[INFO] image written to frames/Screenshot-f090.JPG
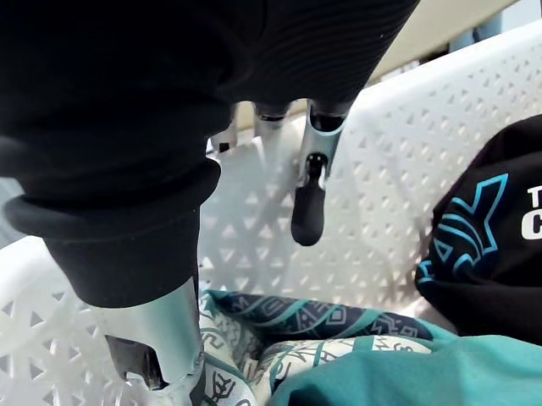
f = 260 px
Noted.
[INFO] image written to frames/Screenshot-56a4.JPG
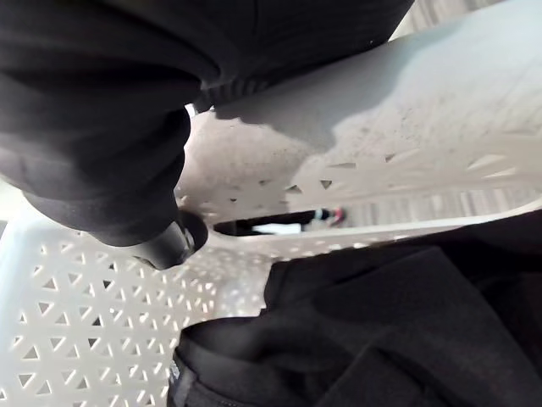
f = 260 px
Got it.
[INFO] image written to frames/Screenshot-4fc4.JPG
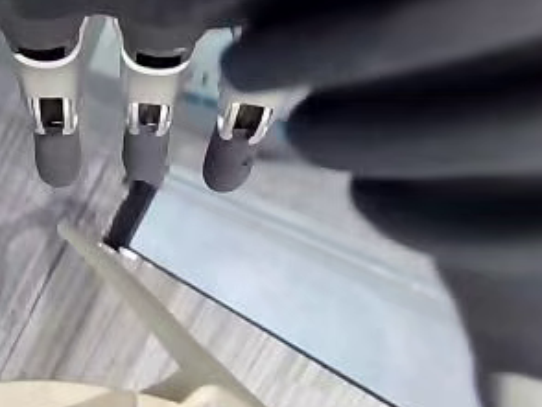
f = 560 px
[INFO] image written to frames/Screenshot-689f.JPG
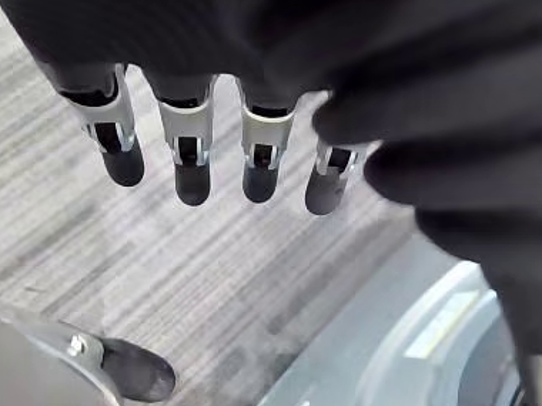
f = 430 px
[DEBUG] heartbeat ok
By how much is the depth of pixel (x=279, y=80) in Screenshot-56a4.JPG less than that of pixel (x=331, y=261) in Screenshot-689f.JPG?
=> 52.5 centimeters
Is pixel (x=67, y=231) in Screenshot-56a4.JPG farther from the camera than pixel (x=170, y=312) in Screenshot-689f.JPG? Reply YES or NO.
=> NO
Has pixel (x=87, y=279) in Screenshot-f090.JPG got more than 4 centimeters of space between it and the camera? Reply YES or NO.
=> YES
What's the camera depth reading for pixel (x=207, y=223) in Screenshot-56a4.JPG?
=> approximately 13.1 centimeters
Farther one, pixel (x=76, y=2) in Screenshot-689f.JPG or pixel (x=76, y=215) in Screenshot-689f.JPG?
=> pixel (x=76, y=215) in Screenshot-689f.JPG
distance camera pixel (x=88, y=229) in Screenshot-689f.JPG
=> approximately 52.5 centimeters
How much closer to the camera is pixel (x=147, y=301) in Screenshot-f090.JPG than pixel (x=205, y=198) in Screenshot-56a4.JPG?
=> 4.5 centimeters
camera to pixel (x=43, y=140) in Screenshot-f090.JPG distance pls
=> approximately 4.2 centimeters
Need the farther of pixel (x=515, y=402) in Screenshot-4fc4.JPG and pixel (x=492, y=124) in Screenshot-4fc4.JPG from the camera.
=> pixel (x=515, y=402) in Screenshot-4fc4.JPG
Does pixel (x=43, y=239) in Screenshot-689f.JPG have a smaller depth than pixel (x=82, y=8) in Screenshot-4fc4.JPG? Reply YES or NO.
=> NO
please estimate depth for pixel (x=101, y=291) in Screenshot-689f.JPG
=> approximately 51.5 centimeters
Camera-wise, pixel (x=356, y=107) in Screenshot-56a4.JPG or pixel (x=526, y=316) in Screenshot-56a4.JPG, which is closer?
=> pixel (x=356, y=107) in Screenshot-56a4.JPG
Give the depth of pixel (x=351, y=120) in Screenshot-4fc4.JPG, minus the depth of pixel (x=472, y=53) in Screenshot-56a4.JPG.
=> 3.5 centimeters
